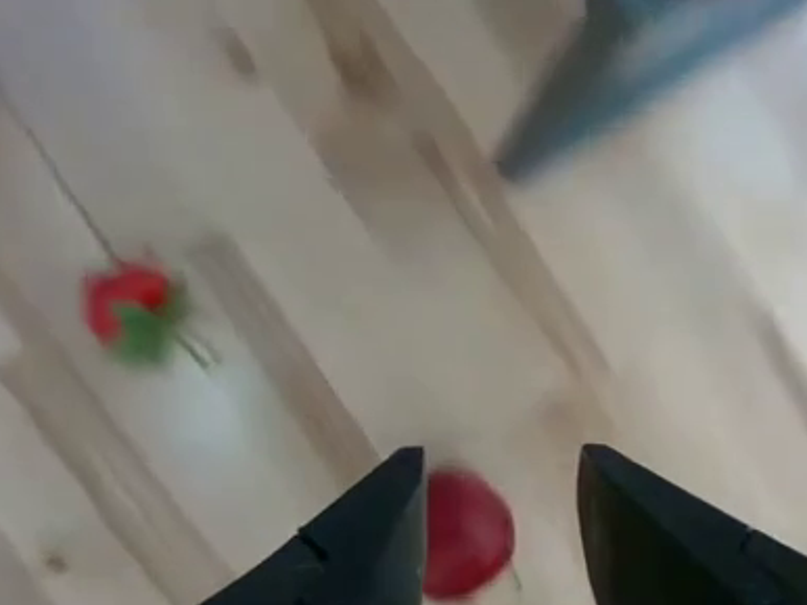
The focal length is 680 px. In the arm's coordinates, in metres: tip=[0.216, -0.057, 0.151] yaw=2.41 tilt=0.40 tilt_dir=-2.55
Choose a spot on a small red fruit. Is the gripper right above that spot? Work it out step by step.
Small red fruit: at (465, 532)
Going straight down, the gripper lands at: (435, 426)
Gap right in the image ≈ 0.007 m
Gap up in the image ≈ -0.034 m
Image right, in the arm's axes = (cos(yaw), sin(yaw)) = (cos(2.41), sin(2.41)) = (-0.744, 0.668)
Image up, in the arm's axes = (-sin(yaw), cos(yaw)) = (-0.668, -0.744)
Move = gap right × image right + gap up × image up = 0.007 × (-0.744, 0.668) + (-0.034) × (-0.668, -0.744) = (0.018, 0.030) m
Target = tip + move = (0.216, -0.057) + (0.018, 0.030) = (0.234, -0.027) m
Distance to move = √(0.018² + 0.030²) = 0.035 m
Lined up (within 0.02 m)? 0.035 ≥ 0.02, so no
